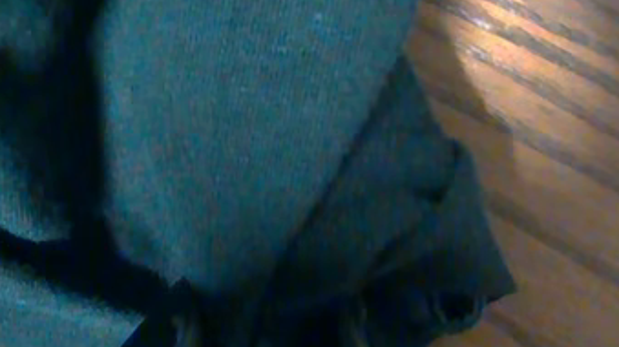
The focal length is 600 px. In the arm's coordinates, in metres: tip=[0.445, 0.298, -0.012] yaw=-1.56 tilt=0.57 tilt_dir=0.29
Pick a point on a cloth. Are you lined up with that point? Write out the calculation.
Cloth: at (62, 103)
Going straight down, the gripper lands at: (272, 326)
Gap right in the picture ≈ -0.036 m
Gap up in the picture ≈ 0.035 m
Picture right, in the arm's axes = (cos(yaw), sin(yaw)) = (cos(-1.56), sin(-1.56)) = (0.011, -1.000)
Picture up, in the arm's axes = (-sin(yaw), cos(yaw)) = (1.000, 0.011)
Move = gap right × picture right + gap up × picture up = -0.036 × (0.011, -1.000) + 0.035 × (1.000, 0.011) = (0.035, 0.036) m
New position = tip + move = (0.445, 0.298) + (0.035, 0.036) = (0.480, 0.334) m
Distance to move = √(0.035² + 0.036²) = 0.050 m
Lined up (within 0.02 m)? 0.050 ≥ 0.02, so no
